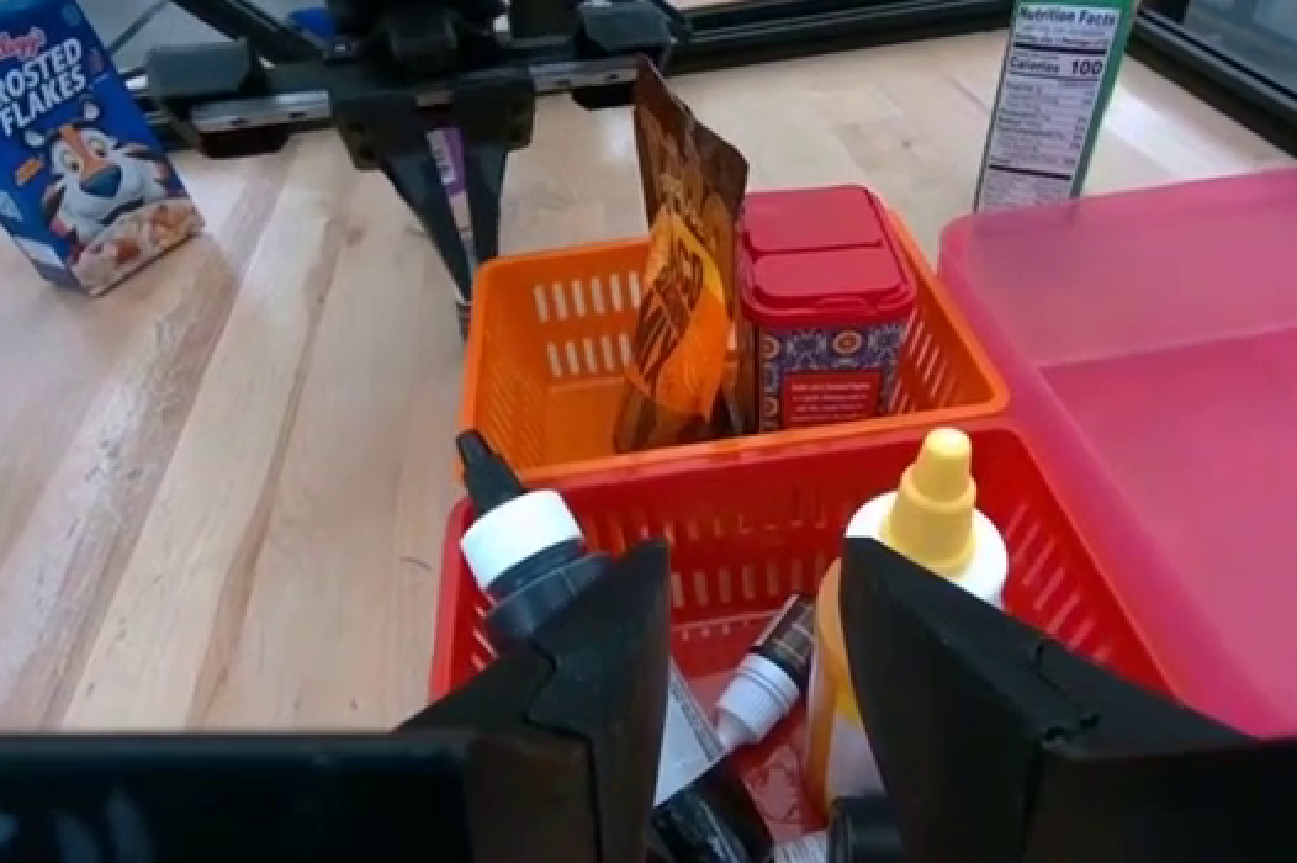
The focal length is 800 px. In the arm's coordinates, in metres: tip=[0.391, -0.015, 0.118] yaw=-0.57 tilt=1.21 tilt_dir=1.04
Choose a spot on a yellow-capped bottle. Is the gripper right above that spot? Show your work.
Yellow-capped bottle: at (925, 519)
Going straight down, the gripper lands at: (767, 833)
Gap right in the picture ≈ 0.026 m
Gap up in the picture ≈ 0.013 m
Picture right, in the arm's axes = (cos(yaw), sin(yaw)) = (cos(-0.57), sin(-0.57)) = (0.842, -0.540)
Picture up, in the arm's axes = (-sin(yaw), cos(yaw)) = (0.540, 0.842)
Move = gap right * picture right + gap up * picture up = 0.026 * (0.842, -0.540) + 0.013 * (0.540, 0.842) = (0.029, -0.003) m
Target = tip + move = (0.391, -0.015) + (0.029, -0.003) = (0.420, -0.018) m
Length of the move = sqrt(0.029^2 + (-0.003)^2) = 0.029 m
Lined up (within 0.02 m)? 0.029 >= 0.02, so no
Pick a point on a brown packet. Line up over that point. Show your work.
Brown packet: at (679, 408)
Going straight down, the gripper lands at: (767, 833)
Gap right in the picture ≈ -0.017 m
Gap up in the picture ≈ 0.117 m
Picture right, in the arm's axes = (cos(yaw), sin(yaw)) = (cos(-0.57), sin(-0.57)) = (0.842, -0.540)
Picture up, in the arm's axes = (-sin(yaw), cos(yaw)) = (0.540, 0.842)
Move = gap right * picture right + gap up * picture up = -0.017 * (0.842, -0.540) + 0.117 * (0.540, 0.842) = (0.049, 0.108) m
Target = tip + move = (0.391, -0.015) + (0.049, 0.108) = (0.440, 0.093) m
Length of the move = sqrt(0.049^2 + 0.108^2) = 0.119 m
Lined up to begin with (within 0.02 m)? 0.119 >= 0.02, so no
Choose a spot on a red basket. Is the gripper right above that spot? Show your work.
Red basket: at (750, 511)
Going straight down, the gripper lands at: (767, 833)
Gap right in the picture ≈ 0.002 m
Gap up in the picture ≈ 0.077 m
Picture right, in the arm's axes = (cos(yaw), sin(yaw)) = (cos(-0.57), sin(-0.57)) = (0.842, -0.540)
Picture up, in the arm's axes = (-sin(yaw), cos(yaw)) = (0.540, 0.842)
Move = gap right * picture right + gap up * picture up = 0.002 * (0.842, -0.540) + 0.077 * (0.540, 0.842) = (0.043, 0.064) m
Target = tip + move = (0.391, -0.015) + (0.043, 0.064) = (0.434, 0.049) m
Length of the move = sqrt(0.043^2 + 0.064^2) = 0.077 m
Lined up (within 0.02 m)? 0.077 >= 0.02, so no
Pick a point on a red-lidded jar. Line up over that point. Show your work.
Red-lidded jar: at (827, 282)
Going straight down, the gripper lands at: (767, 833)
Gap right in the picture ≈ 0.027 m
Gap up in the picture ≈ 0.118 m
Picture right, in the arm's axes = (cos(yaw), sin(yaw)) = (cos(-0.57), sin(-0.57)) = (0.842, -0.540)
Picture up, in the arm's axes = (-sin(yaw), cos(yaw)) = (0.540, 0.842)
Move = gap right * picture right + gap up * picture up = 0.027 * (0.842, -0.540) + 0.118 * (0.540, 0.842) = (0.086, 0.085) m
Target = tip + move = (0.391, -0.015) + (0.086, 0.085) = (0.477, 0.070) m
Length of the move = sqrt(0.086^2 + 0.085^2) = 0.121 m
Lined up to begin with (within 0.02 m)? 0.121 >= 0.02, so no
